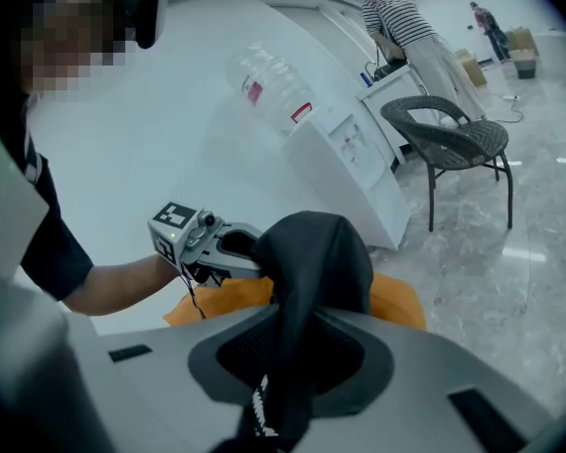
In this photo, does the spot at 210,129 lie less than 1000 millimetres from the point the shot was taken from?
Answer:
Yes.
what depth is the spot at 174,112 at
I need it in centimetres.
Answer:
Approximately 56.3 centimetres.
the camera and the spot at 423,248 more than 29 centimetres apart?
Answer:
Yes.
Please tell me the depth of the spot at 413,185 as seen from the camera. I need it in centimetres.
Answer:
Approximately 95.6 centimetres.
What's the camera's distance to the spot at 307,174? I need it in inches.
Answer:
Approximately 30.1 inches.
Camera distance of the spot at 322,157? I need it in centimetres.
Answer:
Approximately 59.8 centimetres.
